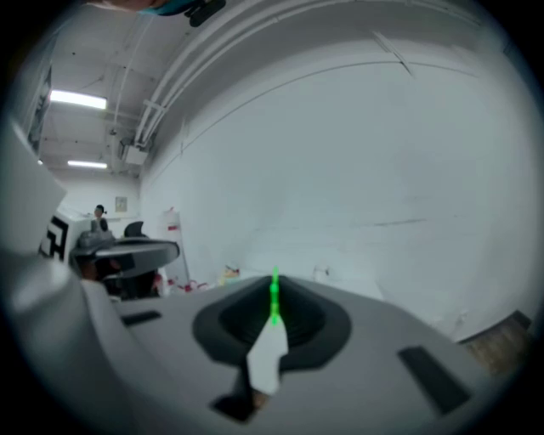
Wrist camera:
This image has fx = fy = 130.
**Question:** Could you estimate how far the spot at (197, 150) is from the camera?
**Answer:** 120.1 cm

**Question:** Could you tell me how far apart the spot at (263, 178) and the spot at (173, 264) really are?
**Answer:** 159.1 cm

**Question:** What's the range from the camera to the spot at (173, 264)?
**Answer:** 134.3 cm

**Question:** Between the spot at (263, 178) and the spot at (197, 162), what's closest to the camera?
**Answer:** the spot at (263, 178)

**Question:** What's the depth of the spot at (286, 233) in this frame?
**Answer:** 76.4 cm

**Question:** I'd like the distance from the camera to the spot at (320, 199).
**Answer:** 66.7 cm

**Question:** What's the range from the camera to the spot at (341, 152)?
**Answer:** 59.6 cm

